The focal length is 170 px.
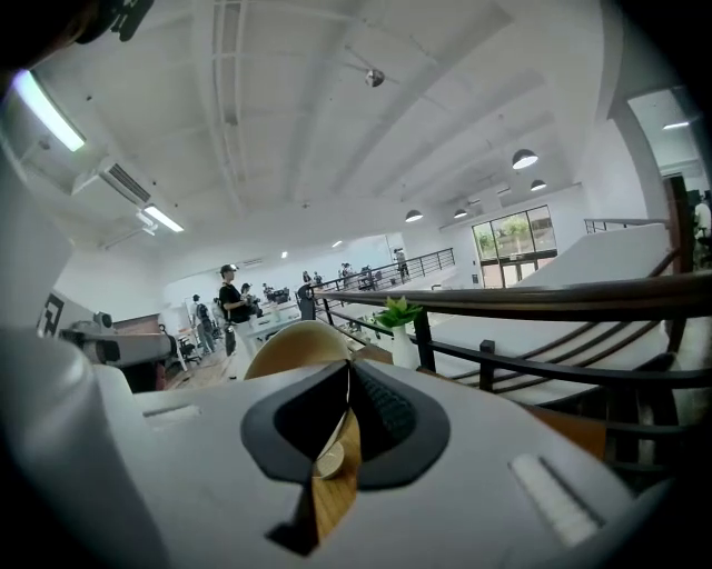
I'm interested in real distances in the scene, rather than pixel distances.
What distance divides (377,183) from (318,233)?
7.900 ft

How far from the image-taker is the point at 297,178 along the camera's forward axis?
140.04 inches

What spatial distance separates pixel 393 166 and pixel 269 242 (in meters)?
3.979

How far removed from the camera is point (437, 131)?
110.43 inches

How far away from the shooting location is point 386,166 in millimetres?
3986

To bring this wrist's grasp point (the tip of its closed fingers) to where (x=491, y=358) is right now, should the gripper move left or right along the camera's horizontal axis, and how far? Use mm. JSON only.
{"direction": "right", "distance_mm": 467}

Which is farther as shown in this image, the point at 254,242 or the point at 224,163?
the point at 254,242

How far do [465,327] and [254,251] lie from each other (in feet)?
16.095

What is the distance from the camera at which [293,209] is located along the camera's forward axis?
176.56 inches

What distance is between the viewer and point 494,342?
1.641 metres

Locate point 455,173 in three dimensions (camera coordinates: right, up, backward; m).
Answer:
(3.438, 3.450, -4.498)

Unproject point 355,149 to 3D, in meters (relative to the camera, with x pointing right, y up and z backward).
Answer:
(0.097, 2.841, -3.172)

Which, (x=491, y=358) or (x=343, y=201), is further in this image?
(x=343, y=201)

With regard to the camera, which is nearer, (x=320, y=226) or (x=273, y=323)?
(x=273, y=323)

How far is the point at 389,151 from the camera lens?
3427 mm

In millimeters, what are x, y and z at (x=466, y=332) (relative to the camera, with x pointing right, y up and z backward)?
(1604, -756, -2012)

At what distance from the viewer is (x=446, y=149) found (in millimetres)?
3363

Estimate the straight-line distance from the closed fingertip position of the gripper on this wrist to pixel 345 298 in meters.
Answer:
1.246

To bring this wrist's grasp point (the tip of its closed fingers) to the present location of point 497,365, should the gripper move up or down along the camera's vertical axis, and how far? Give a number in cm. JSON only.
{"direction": "down", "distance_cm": 22.5}

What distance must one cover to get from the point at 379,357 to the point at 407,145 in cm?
446.4

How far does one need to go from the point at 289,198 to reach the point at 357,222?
222.7cm

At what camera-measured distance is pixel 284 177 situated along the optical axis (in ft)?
11.055

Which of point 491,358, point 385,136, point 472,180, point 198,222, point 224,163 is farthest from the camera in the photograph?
point 472,180

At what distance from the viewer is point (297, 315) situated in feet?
7.622

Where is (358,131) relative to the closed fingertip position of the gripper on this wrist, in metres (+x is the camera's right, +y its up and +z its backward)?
(0.158, 2.918, -2.559)

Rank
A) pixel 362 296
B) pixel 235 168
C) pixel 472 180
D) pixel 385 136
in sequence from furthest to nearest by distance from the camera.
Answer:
pixel 472 180 → pixel 385 136 → pixel 235 168 → pixel 362 296

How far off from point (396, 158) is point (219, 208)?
4.594 metres
